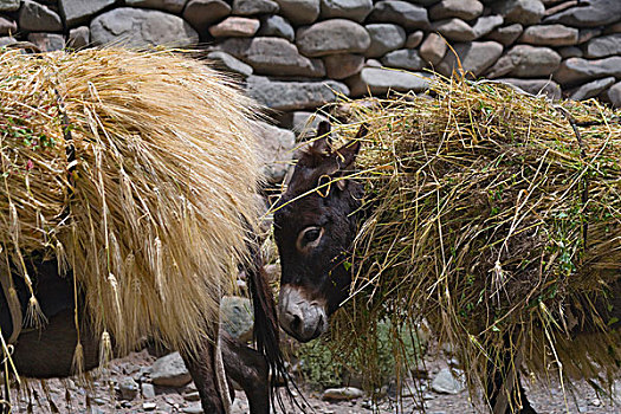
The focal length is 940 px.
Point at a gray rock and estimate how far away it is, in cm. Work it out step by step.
Pixel: (142, 28)
Endpoints: (90, 25), (198, 34)
Size in the image = √((198 - 90)² + (34 - 25)²) = 108 px
Actual size ≈ 35.3 cm
Distance from the camera = focal length × actual size / size in the image = 940 × 35.3 / 108 = 307.2 cm
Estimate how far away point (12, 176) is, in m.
1.398
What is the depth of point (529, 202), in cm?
159.4
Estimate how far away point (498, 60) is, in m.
3.675
